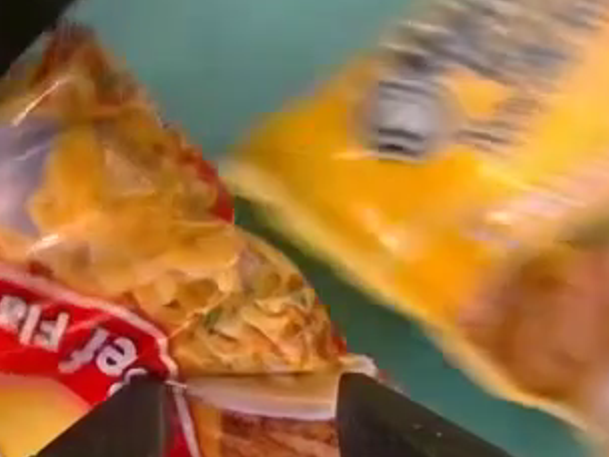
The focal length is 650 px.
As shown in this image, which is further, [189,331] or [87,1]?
[87,1]

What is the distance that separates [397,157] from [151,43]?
0.221ft

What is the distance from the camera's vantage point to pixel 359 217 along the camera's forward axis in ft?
0.449

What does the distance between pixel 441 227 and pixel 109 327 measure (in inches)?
3.07

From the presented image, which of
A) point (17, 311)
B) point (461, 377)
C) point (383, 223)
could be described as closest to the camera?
point (17, 311)

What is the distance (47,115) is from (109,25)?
76mm

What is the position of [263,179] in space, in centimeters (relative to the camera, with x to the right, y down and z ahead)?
(-0.9, -1.0, 13.8)

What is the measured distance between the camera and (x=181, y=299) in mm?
90

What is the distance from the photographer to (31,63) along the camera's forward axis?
0.301ft

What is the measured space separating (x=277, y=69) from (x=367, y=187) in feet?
0.169

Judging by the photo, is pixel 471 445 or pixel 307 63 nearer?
pixel 471 445

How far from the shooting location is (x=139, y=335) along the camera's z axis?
8.6cm

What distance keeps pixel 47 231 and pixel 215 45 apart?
0.319 ft

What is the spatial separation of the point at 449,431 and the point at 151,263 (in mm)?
45

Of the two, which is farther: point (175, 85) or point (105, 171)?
point (175, 85)

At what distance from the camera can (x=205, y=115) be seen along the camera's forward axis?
0.526 ft

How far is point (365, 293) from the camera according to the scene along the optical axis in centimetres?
16.5

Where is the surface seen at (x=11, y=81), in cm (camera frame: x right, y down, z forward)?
(-4.2, -2.1, 9.0)

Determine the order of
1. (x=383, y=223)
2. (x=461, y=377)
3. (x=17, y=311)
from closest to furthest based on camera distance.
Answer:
1. (x=17, y=311)
2. (x=383, y=223)
3. (x=461, y=377)

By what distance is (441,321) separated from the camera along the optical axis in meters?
0.136

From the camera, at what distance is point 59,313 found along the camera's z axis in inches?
3.22

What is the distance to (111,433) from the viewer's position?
76 mm

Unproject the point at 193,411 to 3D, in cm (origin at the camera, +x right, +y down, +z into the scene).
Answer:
(-1.6, 2.6, 9.0)
